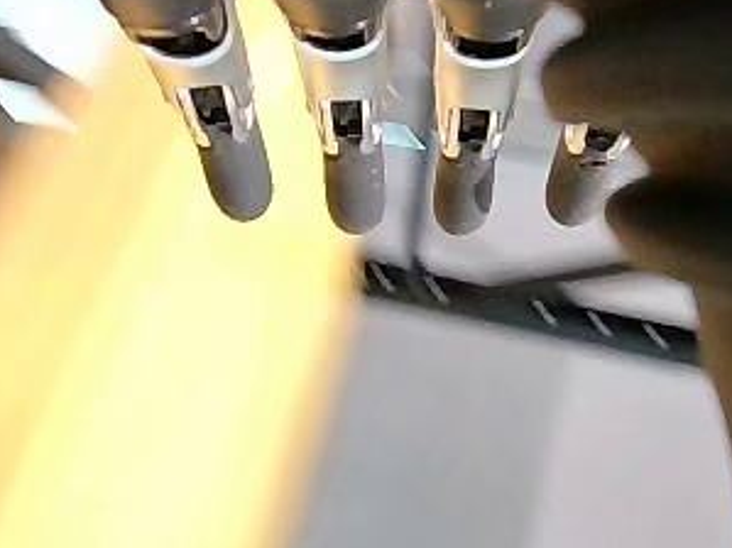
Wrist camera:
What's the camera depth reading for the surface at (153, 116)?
8.7 inches.
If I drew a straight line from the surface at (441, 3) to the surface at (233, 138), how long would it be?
2.1 inches.
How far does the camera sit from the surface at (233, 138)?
6.0 inches.
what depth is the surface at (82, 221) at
8.0 inches.
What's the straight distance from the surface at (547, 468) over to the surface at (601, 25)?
24.2 inches.
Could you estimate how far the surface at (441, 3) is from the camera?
4.6 inches.
